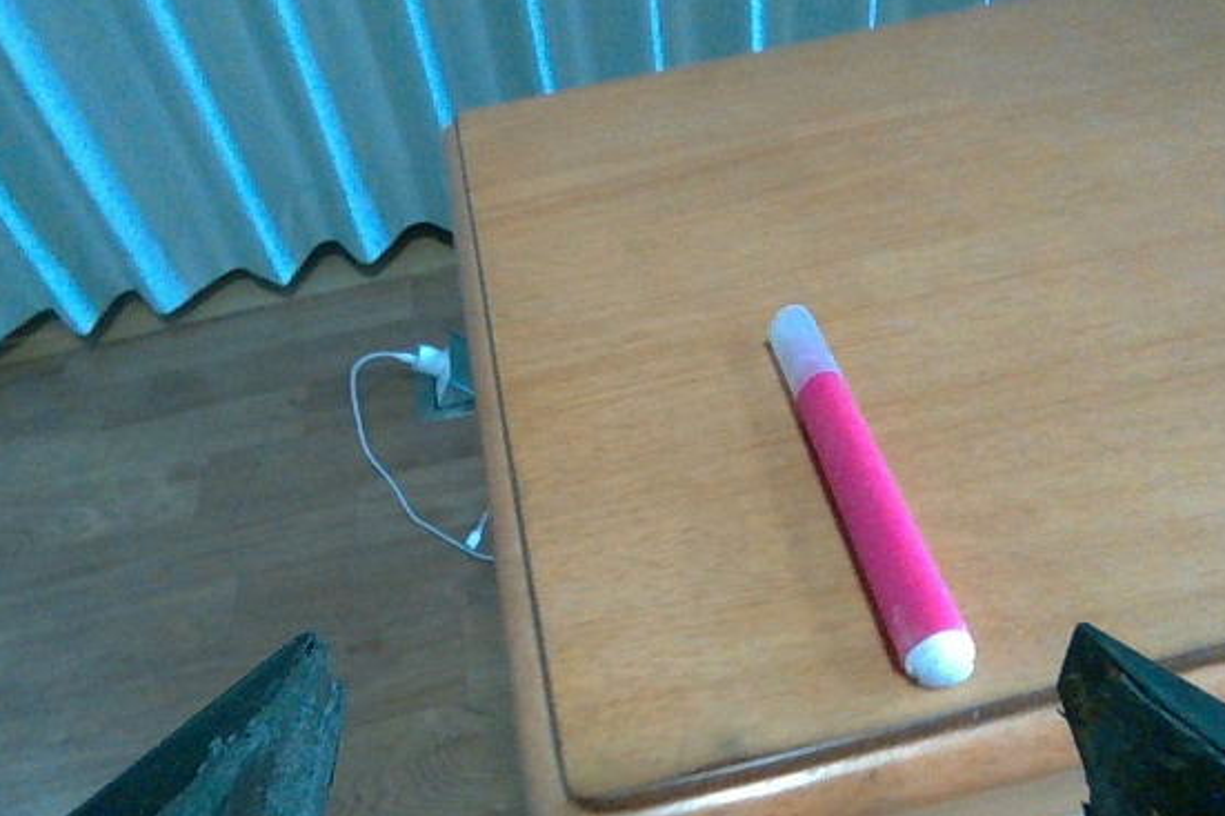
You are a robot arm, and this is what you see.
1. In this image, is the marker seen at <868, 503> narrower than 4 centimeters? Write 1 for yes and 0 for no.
1
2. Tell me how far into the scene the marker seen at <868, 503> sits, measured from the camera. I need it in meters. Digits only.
0.220
